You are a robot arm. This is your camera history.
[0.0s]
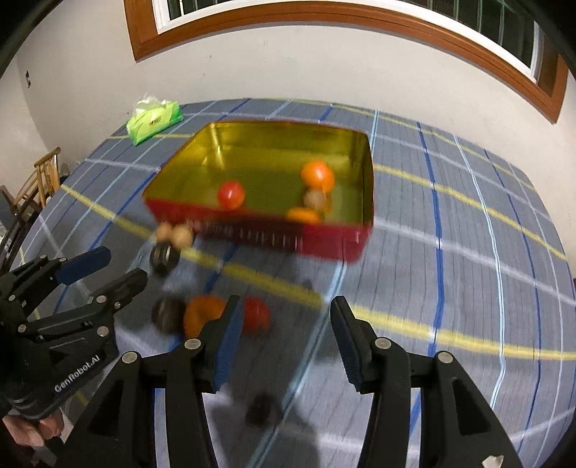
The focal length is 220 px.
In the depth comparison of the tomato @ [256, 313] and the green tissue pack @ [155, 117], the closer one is the tomato.
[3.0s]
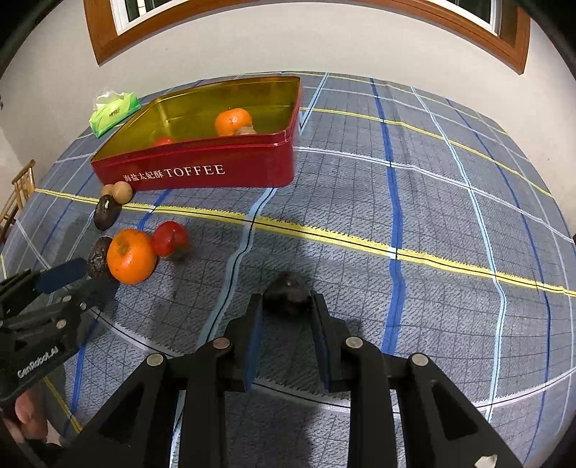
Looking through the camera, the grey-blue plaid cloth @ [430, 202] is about 17.0 cm away.
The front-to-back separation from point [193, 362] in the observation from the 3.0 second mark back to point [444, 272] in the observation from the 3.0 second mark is 6.8 cm.
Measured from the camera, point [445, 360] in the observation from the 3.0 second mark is 10.1 cm away.
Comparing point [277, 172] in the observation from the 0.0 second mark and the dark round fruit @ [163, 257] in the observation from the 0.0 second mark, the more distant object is point [277, 172] in the observation from the 0.0 second mark.
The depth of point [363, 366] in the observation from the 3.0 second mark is 6.4 cm.
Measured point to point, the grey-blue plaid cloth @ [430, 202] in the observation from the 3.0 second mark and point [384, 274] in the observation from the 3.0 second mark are 9.5 cm apart.
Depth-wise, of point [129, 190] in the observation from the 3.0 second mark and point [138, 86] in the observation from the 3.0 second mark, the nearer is point [129, 190] in the observation from the 3.0 second mark.
